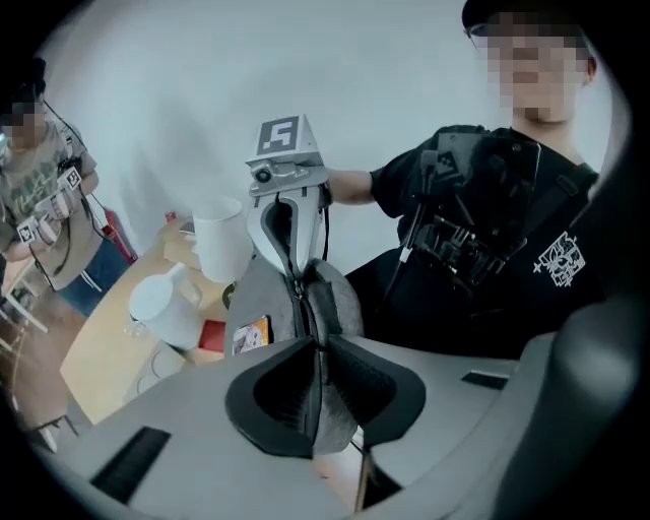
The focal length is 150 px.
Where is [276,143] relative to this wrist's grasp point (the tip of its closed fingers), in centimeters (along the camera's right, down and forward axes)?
(-6.0, -18.3, 3.7)

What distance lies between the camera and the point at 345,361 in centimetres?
7.6

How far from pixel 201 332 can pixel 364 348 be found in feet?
1.833

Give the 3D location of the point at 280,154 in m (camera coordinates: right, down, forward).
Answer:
(-0.045, -0.112, 0.146)

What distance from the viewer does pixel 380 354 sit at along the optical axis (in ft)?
0.222

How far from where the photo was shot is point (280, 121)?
0.482ft

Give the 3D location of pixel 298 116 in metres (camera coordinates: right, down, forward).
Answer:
(-0.029, -0.172, 0.146)

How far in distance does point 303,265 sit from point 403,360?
0.321 feet

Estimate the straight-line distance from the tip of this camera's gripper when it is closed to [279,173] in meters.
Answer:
0.165

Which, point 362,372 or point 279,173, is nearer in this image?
point 362,372

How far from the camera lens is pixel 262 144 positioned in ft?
0.490

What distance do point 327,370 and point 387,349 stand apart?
4.9 centimetres

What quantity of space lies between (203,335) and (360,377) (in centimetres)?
55.4

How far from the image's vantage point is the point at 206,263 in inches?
13.53

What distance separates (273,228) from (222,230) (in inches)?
9.29

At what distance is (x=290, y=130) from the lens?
146 millimetres

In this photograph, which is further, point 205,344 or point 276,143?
point 205,344

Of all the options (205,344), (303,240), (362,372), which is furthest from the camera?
(205,344)

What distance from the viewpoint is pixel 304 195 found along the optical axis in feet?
0.522

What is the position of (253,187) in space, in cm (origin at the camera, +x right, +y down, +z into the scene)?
(-8.4, -8.6, 16.9)

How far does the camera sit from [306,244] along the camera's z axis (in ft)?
0.446

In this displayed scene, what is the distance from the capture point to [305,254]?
0.132 m

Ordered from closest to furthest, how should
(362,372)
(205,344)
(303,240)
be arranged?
(362,372)
(303,240)
(205,344)

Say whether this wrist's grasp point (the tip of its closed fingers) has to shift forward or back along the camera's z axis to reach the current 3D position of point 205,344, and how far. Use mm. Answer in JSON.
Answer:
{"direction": "forward", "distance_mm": 271}

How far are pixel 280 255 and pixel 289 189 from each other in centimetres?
7.8
